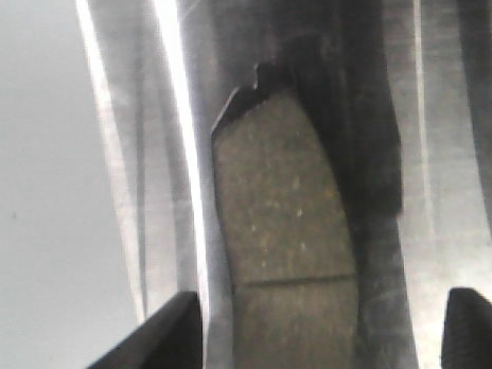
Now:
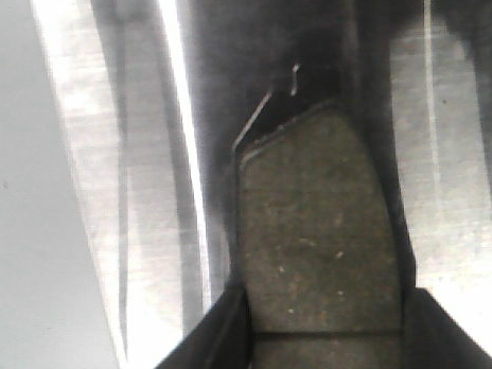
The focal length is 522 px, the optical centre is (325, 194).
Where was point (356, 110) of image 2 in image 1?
[344, 103]
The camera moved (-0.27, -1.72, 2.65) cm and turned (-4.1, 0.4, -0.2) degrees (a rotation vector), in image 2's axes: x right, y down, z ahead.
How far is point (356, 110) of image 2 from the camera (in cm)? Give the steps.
Match in image 1: (344, 103)
Lens distortion: small
Corrected for the turn = (344, 103) rotated by (4.1, -0.4, 0.2) degrees = (341, 64)
Shift in y = 64 - 110 = -46 px
Pixels from centre = 64 - 194 = -130 px
Depth = (focal length * move down - pixels from centre * move ahead) / shift = (522 * (-1.72) - (-130) * 2.65) / (-46) = (-897.84 - (-344.5)) / (-46) = -553.34 / (-46) = 12.0 cm
